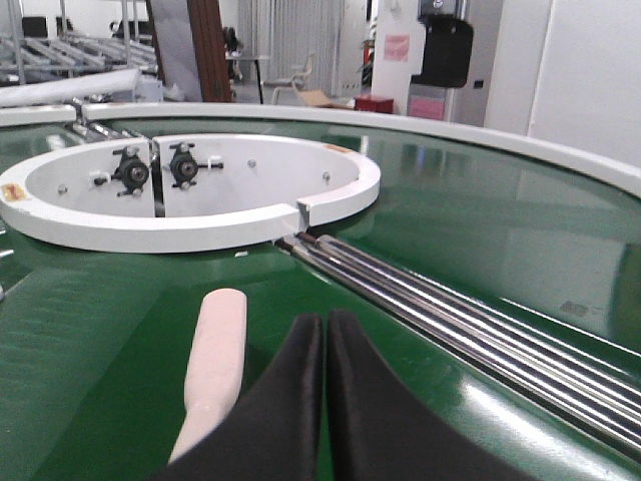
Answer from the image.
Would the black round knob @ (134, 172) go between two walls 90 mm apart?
Yes.
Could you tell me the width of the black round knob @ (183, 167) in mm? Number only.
58
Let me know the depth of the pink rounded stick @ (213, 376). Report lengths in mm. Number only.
325
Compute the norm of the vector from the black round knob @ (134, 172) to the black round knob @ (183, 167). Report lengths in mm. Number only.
113
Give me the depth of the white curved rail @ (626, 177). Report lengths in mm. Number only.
1000
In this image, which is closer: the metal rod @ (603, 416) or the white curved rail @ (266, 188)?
metal rod
